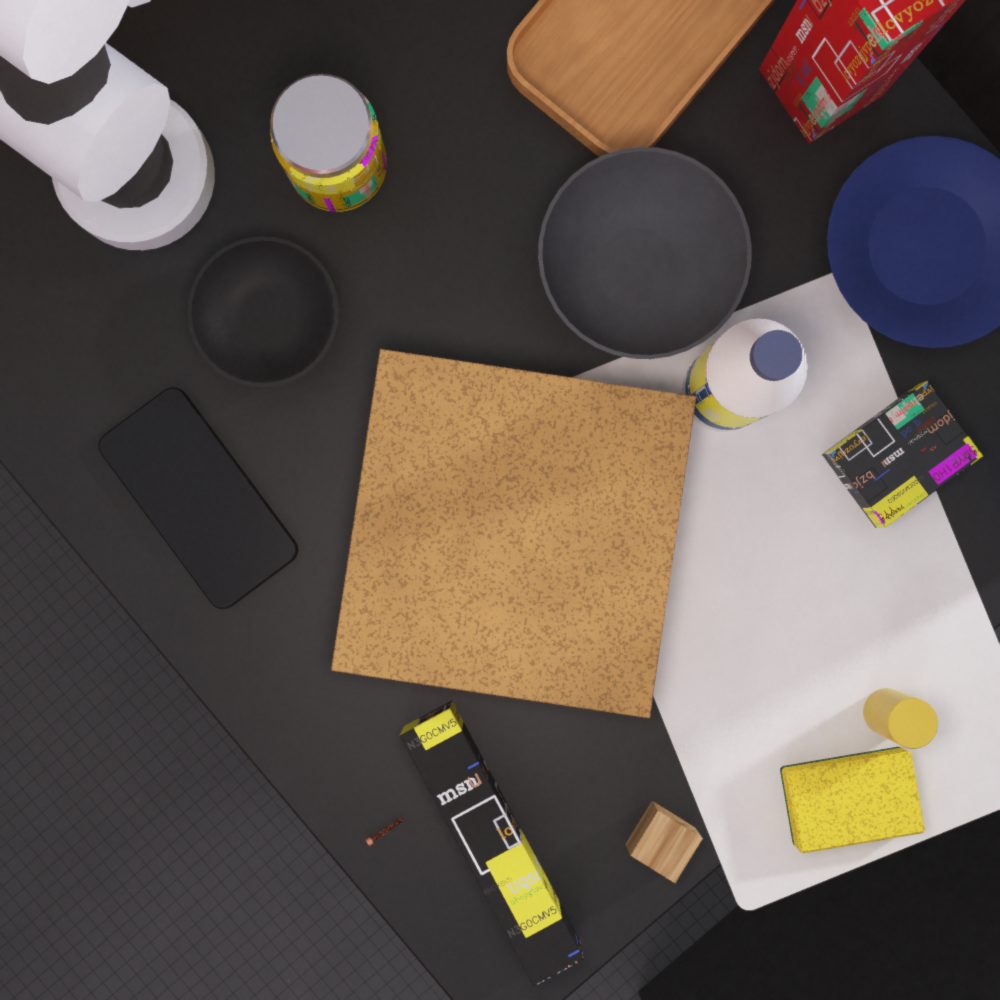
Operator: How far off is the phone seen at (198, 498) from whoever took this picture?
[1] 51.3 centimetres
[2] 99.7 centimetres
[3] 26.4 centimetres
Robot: 2
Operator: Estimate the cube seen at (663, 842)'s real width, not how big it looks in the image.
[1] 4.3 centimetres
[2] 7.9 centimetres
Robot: 1
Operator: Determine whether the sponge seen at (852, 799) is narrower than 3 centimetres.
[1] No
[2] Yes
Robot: 1
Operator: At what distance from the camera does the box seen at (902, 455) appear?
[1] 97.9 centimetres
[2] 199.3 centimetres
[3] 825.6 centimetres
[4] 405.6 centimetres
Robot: 1
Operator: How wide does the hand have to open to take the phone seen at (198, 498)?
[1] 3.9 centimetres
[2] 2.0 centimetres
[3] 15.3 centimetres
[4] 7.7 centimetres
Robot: 4
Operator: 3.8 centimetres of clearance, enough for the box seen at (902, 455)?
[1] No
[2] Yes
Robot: 1
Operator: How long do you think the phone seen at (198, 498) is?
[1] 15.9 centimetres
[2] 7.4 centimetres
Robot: 1
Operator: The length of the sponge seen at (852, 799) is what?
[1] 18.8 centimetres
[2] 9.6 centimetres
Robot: 2
